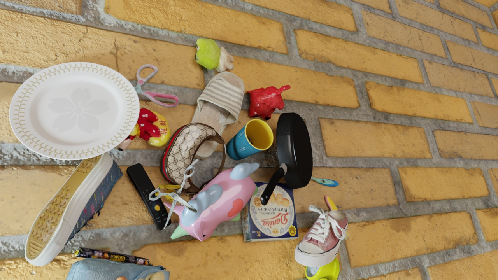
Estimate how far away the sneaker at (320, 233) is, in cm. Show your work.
Edges: (331, 210), (312, 267)
Real size across the line of sight: about 15.1 cm
Size in pixels = sqrt((331 - 312)^2 + (267 - 210)^2) = 60 px
Focal length: about 360 px
Depth = focal length * real size / size in pixels = 360 * 15.1 / 60 = 90.6 cm
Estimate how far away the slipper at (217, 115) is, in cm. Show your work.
Edges: (243, 82), (195, 156)
Real size across the line of sight: about 22.6 cm
Size in pixels = sqrt((243 - 195)^2 + (156 - 82)^2) = 88 px
Depth = focal length * real size / size in pixels = 360 * 22.6 / 88 = 92.5 cm
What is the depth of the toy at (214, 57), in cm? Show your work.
Edges: (194, 58), (233, 58)
Real size across the line of sight: about 10.6 cm
Size in pixels = 233 - 194 = 39 px
Depth = focal length * real size / size in pixels = 360 * 10.6 / 39 = 97.8 cm
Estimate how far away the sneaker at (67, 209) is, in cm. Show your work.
Edges: (112, 158), (28, 262)
Real size across the line of sight: about 25.5 cm
Size in pixels = sqrt((112 - 28)^2 + (262 - 158)^2) = 134 px
Depth = focal length * real size / size in pixels = 360 * 25.5 / 134 = 68.5 cm
